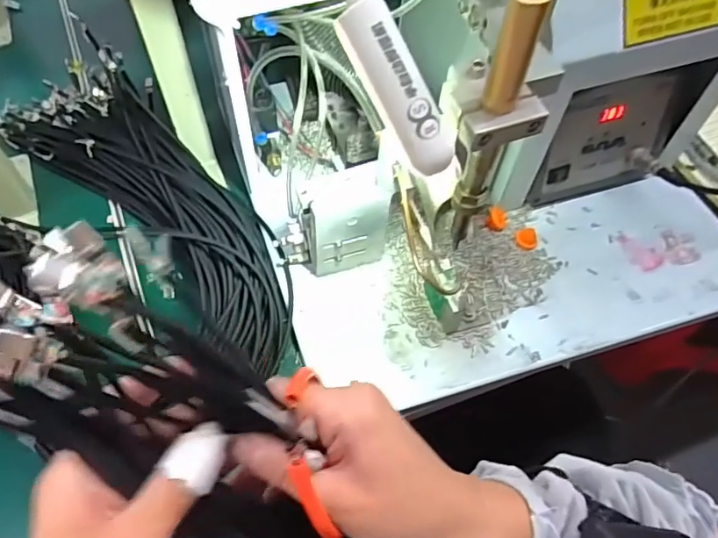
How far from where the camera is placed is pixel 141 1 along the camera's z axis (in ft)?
1.341

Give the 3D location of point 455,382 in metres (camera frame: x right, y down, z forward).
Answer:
(0.073, 0.089, 0.409)

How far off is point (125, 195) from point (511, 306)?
375mm

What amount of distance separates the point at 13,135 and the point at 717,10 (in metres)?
0.620

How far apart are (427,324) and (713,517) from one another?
0.719ft

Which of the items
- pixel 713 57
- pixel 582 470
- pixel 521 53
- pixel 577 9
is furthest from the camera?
pixel 713 57

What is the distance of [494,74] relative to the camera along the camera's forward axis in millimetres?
268

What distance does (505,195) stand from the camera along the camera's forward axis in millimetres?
487

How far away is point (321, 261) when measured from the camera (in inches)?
17.76

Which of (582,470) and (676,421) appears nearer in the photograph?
(582,470)

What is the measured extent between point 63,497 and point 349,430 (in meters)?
0.115

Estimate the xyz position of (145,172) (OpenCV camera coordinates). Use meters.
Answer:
(-0.202, -0.088, 0.498)

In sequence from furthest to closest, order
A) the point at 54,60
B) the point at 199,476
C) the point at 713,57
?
the point at 54,60 → the point at 713,57 → the point at 199,476

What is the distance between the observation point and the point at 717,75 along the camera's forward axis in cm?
45.7

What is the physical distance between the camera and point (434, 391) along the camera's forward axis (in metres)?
0.407

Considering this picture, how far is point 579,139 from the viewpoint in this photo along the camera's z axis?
47.8cm

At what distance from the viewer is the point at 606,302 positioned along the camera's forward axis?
452 millimetres

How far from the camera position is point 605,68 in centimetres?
41.0

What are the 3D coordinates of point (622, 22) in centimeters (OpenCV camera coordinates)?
(17.3, -16.0, 39.1)

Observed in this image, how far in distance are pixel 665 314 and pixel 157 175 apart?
17.74 inches

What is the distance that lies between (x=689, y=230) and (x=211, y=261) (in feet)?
1.363

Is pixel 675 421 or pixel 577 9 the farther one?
pixel 675 421
